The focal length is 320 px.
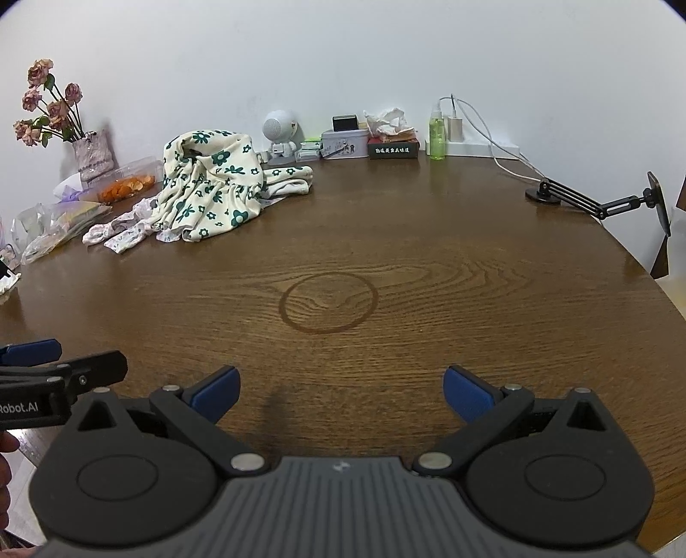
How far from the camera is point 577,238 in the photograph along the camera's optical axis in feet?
0.970

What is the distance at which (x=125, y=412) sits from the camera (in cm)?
6.3

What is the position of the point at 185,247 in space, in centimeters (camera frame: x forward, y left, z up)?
(37.2, 20.3, 5.7)

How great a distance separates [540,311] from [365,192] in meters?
0.310

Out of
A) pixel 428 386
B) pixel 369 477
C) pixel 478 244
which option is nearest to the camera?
pixel 369 477

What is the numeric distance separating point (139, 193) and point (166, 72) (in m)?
0.356

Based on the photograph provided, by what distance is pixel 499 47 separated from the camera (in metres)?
0.492

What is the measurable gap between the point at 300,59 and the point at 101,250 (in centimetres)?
58.5

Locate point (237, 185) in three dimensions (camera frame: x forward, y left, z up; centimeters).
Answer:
(42.1, 15.1, 15.2)

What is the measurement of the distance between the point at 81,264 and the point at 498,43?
3.028 ft

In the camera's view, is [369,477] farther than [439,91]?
No

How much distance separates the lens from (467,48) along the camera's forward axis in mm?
514

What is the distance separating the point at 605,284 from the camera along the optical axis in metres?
0.224

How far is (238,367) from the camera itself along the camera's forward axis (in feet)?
0.664

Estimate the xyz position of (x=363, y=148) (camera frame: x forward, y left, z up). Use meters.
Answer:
(0.641, -0.041, 0.309)

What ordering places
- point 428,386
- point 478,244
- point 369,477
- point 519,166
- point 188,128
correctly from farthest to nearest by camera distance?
1. point 188,128
2. point 519,166
3. point 478,244
4. point 428,386
5. point 369,477

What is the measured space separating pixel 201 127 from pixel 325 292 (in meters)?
0.744

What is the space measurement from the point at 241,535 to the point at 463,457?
0.045 m

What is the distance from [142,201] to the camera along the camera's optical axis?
1.704 ft

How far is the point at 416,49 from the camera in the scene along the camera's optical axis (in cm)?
54.3

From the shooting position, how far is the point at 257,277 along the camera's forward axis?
29.2cm

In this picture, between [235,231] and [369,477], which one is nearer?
[369,477]

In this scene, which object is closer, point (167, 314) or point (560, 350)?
point (560, 350)
